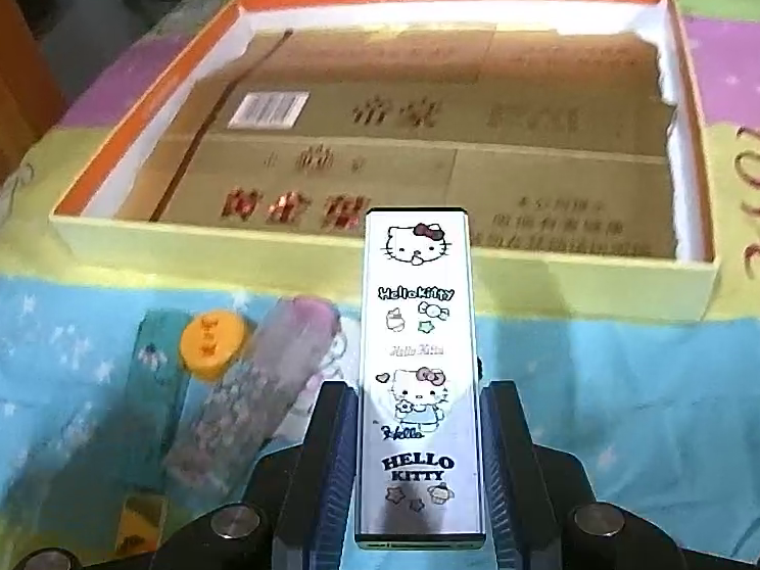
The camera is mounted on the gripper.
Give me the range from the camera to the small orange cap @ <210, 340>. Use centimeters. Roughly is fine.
roughly 24 cm
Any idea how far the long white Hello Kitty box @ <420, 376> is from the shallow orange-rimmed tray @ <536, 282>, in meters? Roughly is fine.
roughly 0.10 m
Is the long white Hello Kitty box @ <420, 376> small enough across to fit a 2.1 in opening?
yes
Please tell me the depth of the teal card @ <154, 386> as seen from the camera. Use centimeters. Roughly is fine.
roughly 23 cm
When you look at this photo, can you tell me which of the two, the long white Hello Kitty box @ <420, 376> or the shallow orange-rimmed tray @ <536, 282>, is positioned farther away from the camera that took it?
the shallow orange-rimmed tray
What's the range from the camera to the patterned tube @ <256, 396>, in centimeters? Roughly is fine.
roughly 21 cm
